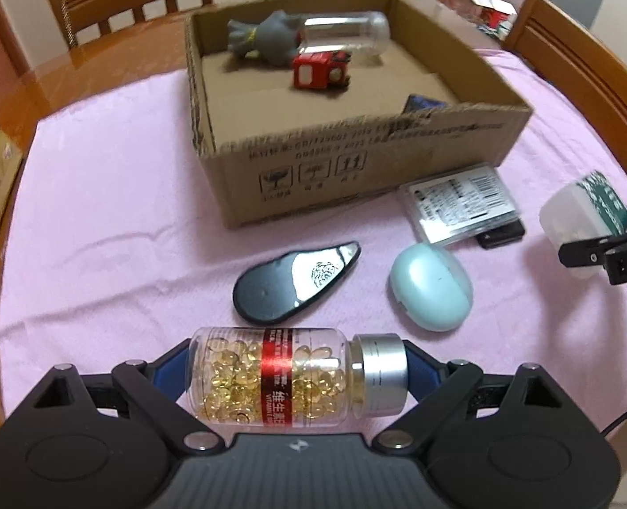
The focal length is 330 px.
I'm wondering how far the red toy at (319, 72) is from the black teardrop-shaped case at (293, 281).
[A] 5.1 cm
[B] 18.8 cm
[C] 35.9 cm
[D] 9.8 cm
[B] 18.8 cm
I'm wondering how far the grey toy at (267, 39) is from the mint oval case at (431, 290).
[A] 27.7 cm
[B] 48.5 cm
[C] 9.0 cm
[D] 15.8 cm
[A] 27.7 cm
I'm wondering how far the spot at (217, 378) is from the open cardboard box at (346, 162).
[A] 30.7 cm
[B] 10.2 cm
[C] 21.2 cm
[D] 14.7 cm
[D] 14.7 cm
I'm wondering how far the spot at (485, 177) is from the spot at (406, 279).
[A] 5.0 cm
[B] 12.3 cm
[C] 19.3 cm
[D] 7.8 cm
[B] 12.3 cm
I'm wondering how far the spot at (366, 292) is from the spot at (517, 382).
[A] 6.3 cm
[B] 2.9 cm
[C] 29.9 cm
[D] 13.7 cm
[D] 13.7 cm
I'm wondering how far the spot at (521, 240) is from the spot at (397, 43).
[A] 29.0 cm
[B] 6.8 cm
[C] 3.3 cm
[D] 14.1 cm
[A] 29.0 cm
